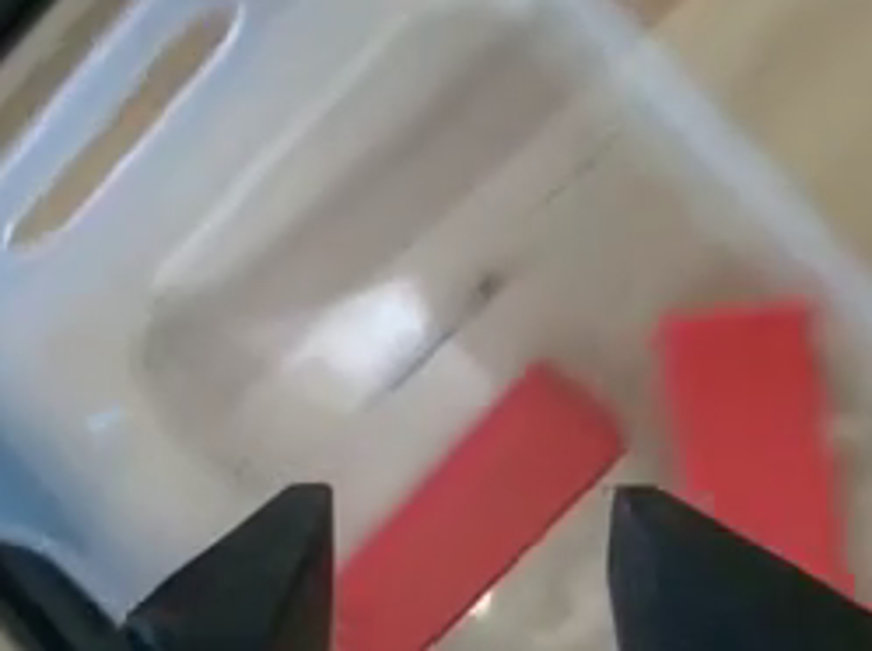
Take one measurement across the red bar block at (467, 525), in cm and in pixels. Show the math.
Real size: about 2.5 cm
Edges: (423, 481), (510, 567)
Size in the image = sqrt((510 - 423)^2 + (567 - 481)^2) = 122 px
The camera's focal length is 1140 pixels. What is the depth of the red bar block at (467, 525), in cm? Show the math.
Depth = focal length * real size / size in the image = 1140 * 2.5 / 122 = 23.4 cm
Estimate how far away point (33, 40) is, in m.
0.255
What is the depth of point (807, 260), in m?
0.225
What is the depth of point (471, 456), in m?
0.230
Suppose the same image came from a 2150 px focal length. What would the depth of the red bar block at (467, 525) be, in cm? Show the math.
Depth = focal length * real size / size in the image = 2150 * 2.5 / 122 = 44.1 cm
